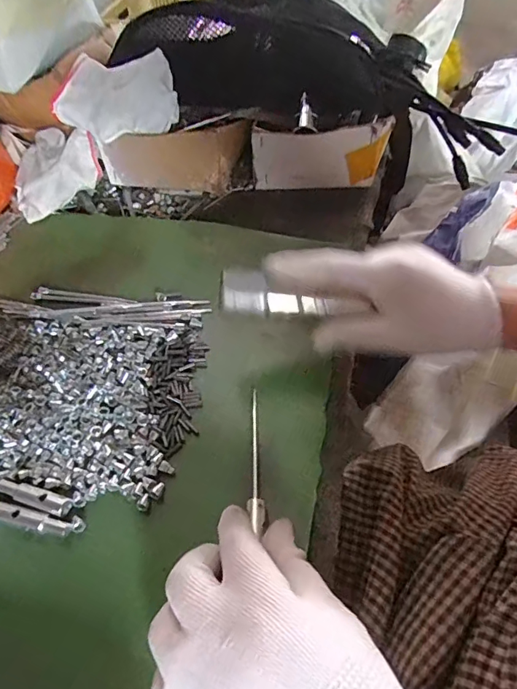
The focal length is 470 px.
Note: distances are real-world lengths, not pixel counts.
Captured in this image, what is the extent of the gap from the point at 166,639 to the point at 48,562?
0.105m

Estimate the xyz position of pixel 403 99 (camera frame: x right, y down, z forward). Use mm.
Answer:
(136, -231, 442)

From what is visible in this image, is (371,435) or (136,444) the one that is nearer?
(136,444)

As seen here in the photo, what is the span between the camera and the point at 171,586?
0.225m

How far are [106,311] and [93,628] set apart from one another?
22.9cm

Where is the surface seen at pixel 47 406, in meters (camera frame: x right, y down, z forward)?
(-0.149, 0.044, 0.332)

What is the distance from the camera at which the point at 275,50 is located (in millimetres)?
445

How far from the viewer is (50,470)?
0.308 meters

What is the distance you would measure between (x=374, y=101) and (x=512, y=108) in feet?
2.087

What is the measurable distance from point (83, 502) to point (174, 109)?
0.355 meters

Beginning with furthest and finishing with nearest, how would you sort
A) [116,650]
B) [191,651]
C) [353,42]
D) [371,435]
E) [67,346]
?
[371,435], [353,42], [67,346], [116,650], [191,651]

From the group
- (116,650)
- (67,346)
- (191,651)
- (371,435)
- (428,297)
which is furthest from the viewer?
(371,435)

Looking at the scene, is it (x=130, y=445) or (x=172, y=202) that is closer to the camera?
(x=130, y=445)

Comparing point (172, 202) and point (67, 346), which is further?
point (172, 202)

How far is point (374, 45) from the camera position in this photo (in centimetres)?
43.8

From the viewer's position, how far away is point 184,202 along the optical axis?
19.01 inches

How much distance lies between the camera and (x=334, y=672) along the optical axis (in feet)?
0.625

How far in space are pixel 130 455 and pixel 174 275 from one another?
16.8cm

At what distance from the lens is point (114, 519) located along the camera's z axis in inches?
11.51

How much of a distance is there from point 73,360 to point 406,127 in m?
0.390

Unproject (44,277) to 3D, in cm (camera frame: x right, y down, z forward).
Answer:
(-19.3, -6.1, 42.3)

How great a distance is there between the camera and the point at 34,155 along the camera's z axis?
443 mm

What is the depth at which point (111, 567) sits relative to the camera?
276mm
